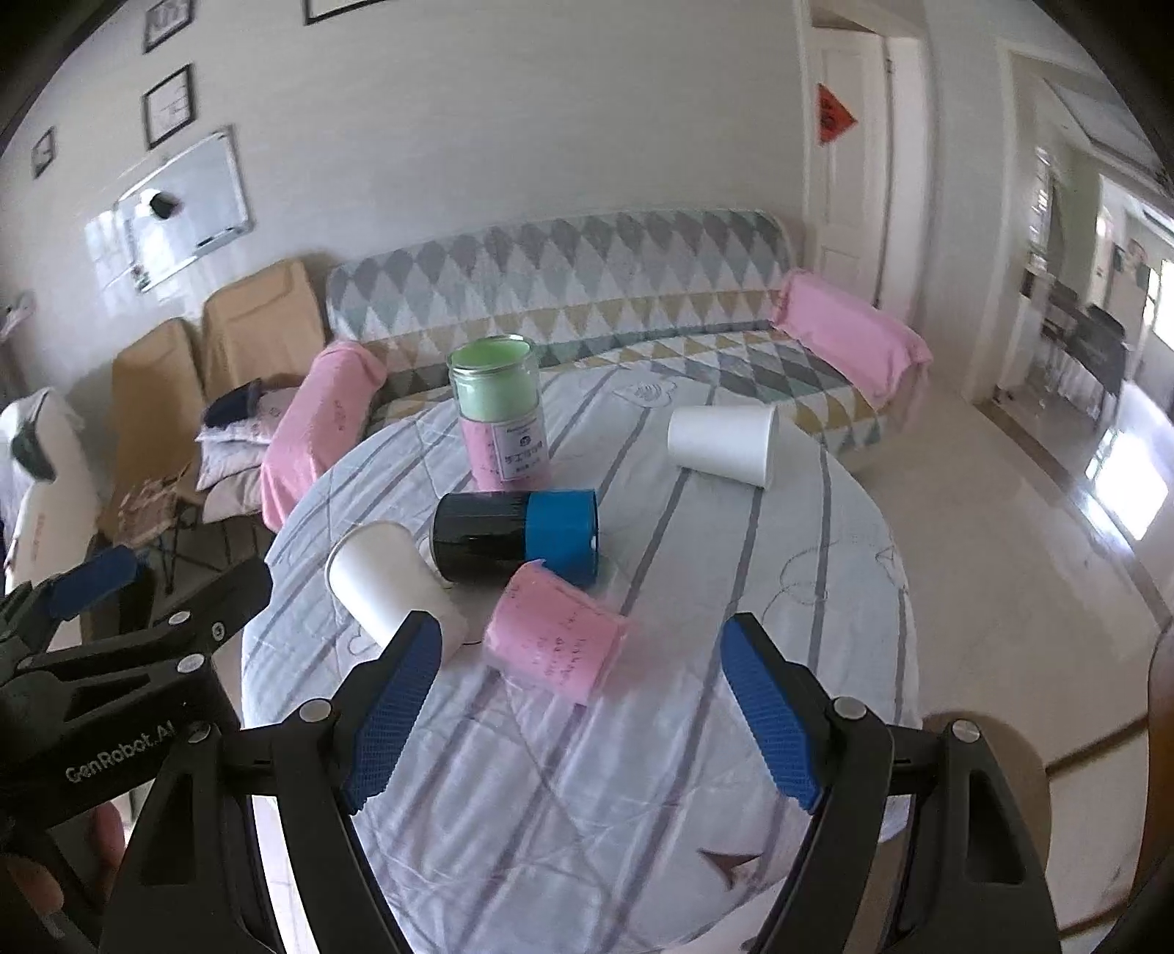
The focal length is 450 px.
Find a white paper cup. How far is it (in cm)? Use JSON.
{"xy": [376, 571], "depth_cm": 25.9}
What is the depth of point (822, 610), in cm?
27.0
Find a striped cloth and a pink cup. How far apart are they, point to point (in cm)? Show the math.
Striped cloth: pixel (536, 823), depth ~ 19.4 cm
Pink cup: pixel (548, 630), depth ~ 22.5 cm
Offset in the image plane ~ 10.4 cm
Depth offset = 22.5 - 19.4 = 3.1 cm
Distance = sqrt(offset in the image plane**2 + depth offset**2) = sqrt(10.4**2 + 3.1**2) = 10.9 cm
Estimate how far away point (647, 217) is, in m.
1.27
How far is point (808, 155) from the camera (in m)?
1.27
